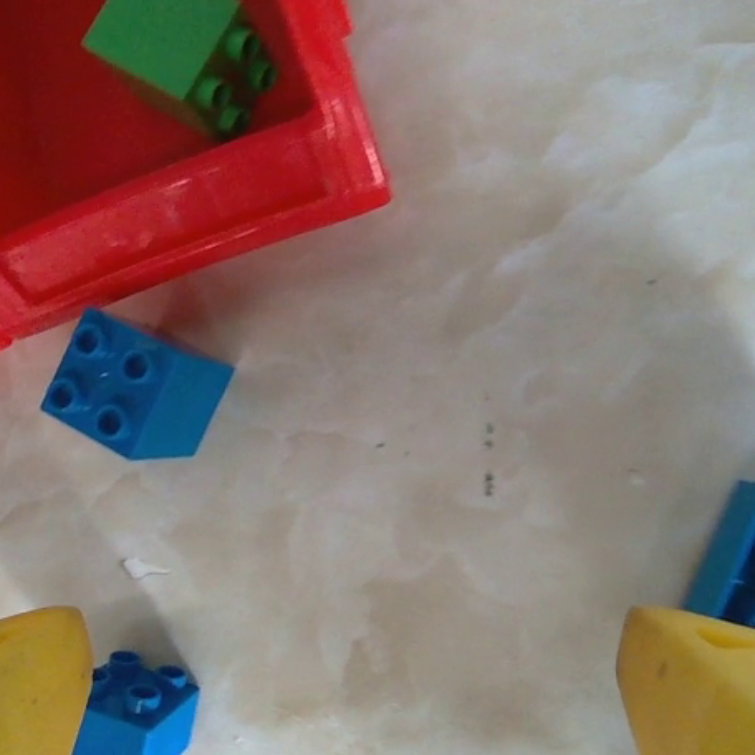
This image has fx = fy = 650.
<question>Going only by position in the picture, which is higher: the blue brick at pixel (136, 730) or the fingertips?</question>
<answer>the fingertips</answer>
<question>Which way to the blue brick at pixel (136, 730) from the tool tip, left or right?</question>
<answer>left</answer>
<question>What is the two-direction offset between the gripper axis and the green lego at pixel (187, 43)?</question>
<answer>left by 45 millimeters; up by 82 millimeters</answer>
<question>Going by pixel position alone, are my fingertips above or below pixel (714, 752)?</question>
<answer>above</answer>
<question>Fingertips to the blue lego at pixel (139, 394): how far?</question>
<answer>100 millimeters</answer>
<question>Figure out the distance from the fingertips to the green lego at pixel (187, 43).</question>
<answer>164 millimeters</answer>
